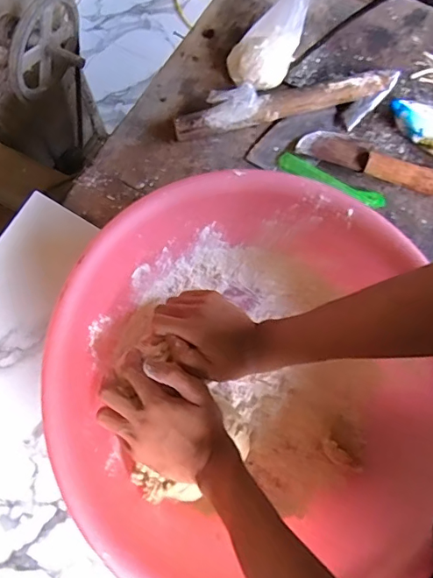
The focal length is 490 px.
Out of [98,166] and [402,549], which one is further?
[98,166]

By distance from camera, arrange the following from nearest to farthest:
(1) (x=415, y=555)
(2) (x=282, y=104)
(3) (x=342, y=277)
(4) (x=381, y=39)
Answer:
(1) (x=415, y=555), (3) (x=342, y=277), (2) (x=282, y=104), (4) (x=381, y=39)

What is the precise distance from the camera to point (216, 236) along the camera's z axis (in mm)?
603

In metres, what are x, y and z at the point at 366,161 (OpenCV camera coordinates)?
(0.207, -0.181, 0.690)

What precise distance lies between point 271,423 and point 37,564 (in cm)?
29.2

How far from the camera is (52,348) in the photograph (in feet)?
1.57

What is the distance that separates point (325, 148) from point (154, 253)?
0.969 feet

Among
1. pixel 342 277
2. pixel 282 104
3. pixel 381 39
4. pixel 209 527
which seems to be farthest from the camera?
pixel 381 39

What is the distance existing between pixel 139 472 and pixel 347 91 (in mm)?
554

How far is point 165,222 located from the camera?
0.54 metres

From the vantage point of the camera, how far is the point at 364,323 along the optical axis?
0.46 m

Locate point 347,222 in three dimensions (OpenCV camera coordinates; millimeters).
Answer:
(141, -76, 549)

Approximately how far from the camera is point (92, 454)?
19.47 inches

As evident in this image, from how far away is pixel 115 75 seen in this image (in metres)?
1.60

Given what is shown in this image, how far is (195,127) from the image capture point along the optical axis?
0.65 metres

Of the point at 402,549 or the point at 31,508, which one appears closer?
the point at 402,549

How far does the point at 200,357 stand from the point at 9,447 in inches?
9.91

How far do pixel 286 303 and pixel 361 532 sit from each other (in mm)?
240

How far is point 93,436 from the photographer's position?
1.652ft

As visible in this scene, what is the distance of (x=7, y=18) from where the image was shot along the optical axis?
2.614 ft

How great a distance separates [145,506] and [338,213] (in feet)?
1.18

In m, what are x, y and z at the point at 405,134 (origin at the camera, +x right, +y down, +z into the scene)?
(0.266, -0.224, 0.707)

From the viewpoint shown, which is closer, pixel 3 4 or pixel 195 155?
pixel 195 155
